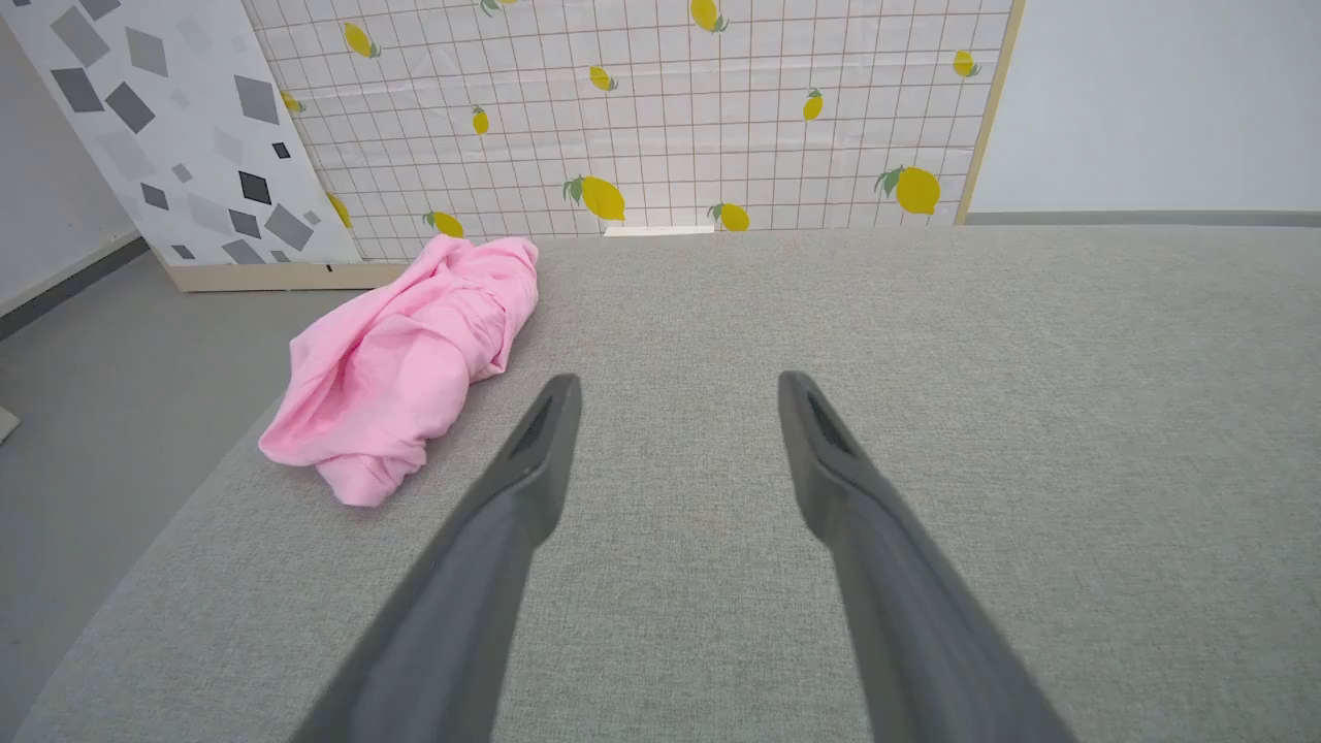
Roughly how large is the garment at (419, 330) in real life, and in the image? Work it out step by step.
True size ≈ 20.0 cm
Edges: (304, 465), (496, 240)
Apparent size = √((496 - 304)² + (465 - 240)²) = 296 px
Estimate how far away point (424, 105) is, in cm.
89.2
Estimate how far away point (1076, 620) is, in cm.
18.9
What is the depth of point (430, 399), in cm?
26.5
